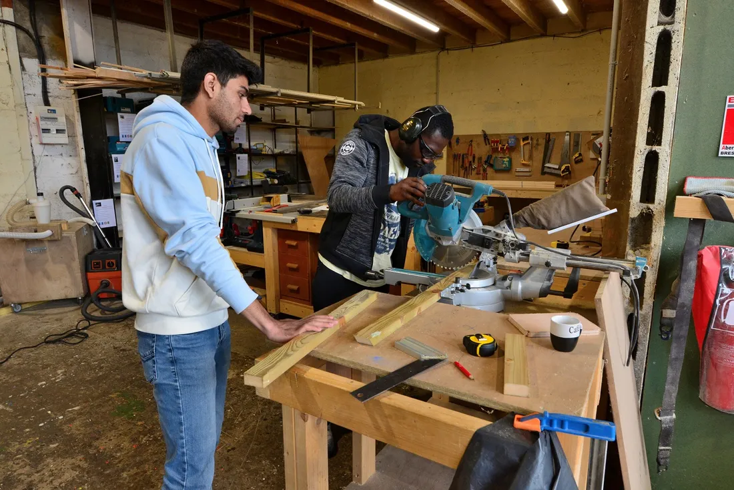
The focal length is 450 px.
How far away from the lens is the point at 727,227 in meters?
1.38

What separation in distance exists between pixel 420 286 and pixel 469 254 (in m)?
0.19

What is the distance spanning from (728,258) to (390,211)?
1058mm

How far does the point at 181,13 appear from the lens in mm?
4973

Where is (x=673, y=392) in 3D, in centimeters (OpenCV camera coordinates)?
(100, 48, 147)

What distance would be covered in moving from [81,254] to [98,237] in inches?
10.8

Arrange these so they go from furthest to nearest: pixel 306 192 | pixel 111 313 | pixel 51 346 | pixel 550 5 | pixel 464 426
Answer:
pixel 306 192
pixel 550 5
pixel 111 313
pixel 51 346
pixel 464 426

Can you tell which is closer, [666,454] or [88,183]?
[666,454]

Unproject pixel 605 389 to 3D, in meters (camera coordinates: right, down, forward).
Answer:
(0.87, 0.52, 1.63)

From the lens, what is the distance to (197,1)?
4.66m

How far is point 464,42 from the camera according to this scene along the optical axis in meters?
5.84

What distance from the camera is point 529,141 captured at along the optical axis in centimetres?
542

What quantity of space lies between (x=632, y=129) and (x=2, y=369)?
3.62m

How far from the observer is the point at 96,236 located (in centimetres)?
406

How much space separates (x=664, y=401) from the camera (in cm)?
149

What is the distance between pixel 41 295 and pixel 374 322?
12.6 ft

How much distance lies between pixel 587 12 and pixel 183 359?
5.52 meters

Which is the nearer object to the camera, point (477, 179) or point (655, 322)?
point (655, 322)

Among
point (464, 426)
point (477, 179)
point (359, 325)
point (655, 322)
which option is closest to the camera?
point (464, 426)

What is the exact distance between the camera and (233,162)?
5.63 metres

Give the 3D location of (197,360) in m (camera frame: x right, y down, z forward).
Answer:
(-0.42, 0.29, 1.13)

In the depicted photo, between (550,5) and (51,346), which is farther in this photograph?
(550,5)

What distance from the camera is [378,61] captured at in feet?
21.8
